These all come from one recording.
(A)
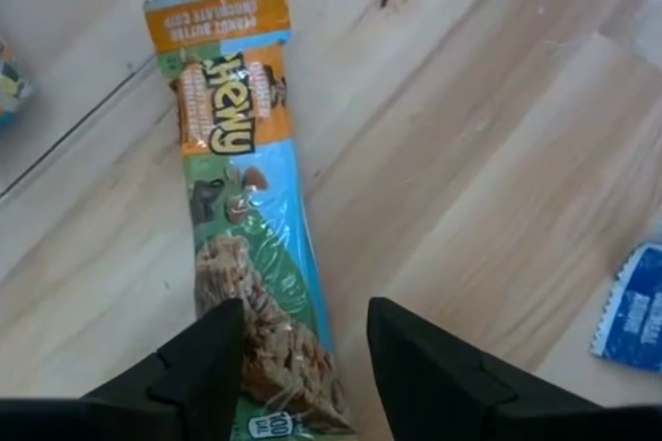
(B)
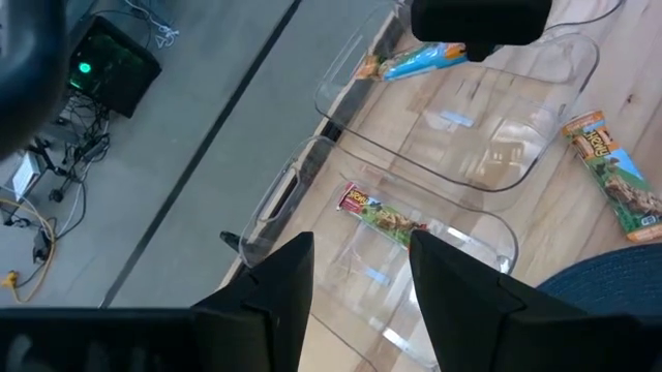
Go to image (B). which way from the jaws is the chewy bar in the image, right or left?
right
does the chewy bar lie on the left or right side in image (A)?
left
